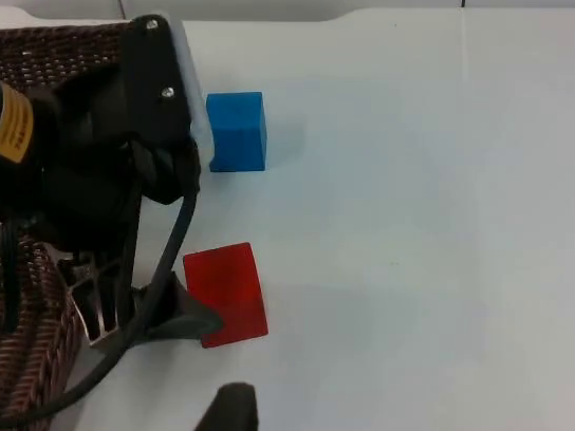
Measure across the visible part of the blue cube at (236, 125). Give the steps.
Physical size ≈ 6.7 cm
Opposite edges: (235, 93), (239, 171)
Size in the image = sqrt((239 - 235)^2 + (171 - 93)^2) = 78 px
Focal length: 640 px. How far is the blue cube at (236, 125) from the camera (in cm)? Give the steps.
Depth = focal length * physical size / size in the image = 640 * 6.7 / 78 = 55.0 cm
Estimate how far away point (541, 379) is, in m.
0.42
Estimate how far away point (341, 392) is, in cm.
42.6
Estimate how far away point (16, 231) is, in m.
0.29
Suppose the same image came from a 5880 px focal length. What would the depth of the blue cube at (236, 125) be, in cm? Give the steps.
Depth = focal length * physical size / size in the image = 5880 * 6.7 / 78 = 505.1 cm
